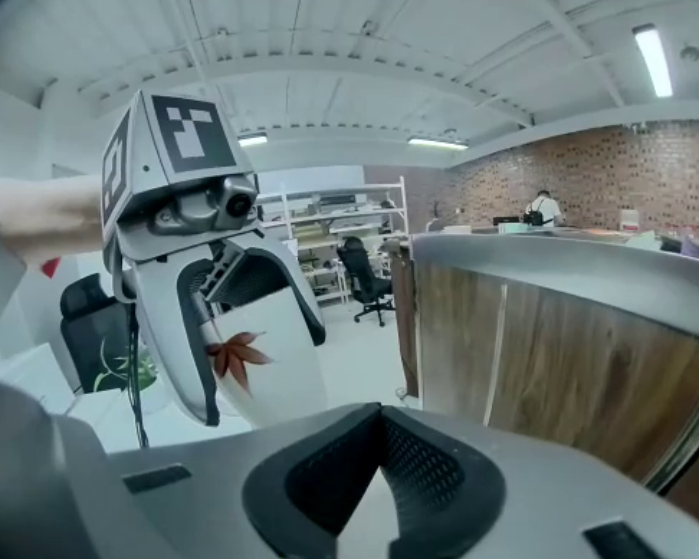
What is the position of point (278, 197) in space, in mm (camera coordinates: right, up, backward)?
(-1077, 1225, -3171)

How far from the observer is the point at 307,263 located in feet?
11.295

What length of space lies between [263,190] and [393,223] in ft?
9.075

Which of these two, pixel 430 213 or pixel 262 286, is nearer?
pixel 262 286

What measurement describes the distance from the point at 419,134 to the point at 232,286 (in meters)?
4.494

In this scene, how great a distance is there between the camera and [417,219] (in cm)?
588.4

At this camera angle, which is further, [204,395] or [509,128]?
[509,128]

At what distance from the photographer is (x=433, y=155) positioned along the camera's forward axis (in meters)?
4.005

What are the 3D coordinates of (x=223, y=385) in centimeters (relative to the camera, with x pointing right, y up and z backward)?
(-8.4, -6.7, -12.5)

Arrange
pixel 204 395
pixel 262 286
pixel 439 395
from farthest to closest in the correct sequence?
pixel 439 395 → pixel 262 286 → pixel 204 395

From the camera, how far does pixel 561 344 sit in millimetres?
226

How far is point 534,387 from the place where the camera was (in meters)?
0.275

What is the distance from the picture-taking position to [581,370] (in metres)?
0.190

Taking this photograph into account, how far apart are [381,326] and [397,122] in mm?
3233

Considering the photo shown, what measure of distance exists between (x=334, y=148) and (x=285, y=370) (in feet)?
13.363

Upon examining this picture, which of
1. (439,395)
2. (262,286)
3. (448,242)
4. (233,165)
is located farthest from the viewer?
(439,395)

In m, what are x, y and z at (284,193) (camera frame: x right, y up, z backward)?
(-0.944, 1.226, -3.014)

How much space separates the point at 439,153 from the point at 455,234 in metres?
4.669

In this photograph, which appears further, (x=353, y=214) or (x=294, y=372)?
(x=353, y=214)

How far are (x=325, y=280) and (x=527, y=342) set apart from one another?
383.8cm

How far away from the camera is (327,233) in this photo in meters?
3.327

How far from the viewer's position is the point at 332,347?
2.181 m

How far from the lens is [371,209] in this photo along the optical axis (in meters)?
3.461
